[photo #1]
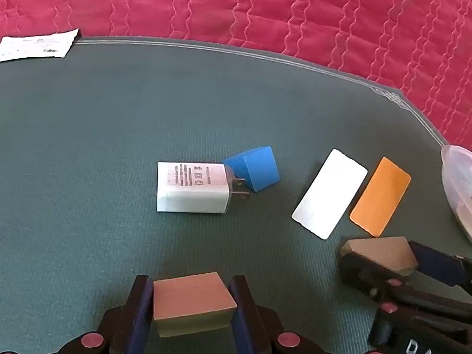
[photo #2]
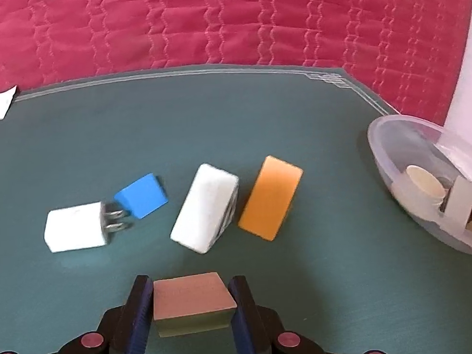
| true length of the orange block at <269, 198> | 59 mm. |
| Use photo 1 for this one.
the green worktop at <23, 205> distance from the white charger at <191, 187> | 111 mm. |
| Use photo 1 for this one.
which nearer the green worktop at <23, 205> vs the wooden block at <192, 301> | The wooden block. |
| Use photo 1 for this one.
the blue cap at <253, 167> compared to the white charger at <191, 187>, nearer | The white charger. |
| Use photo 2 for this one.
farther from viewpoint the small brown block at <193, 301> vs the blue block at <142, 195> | The blue block. |
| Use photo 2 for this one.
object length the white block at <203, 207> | 60 mm. |
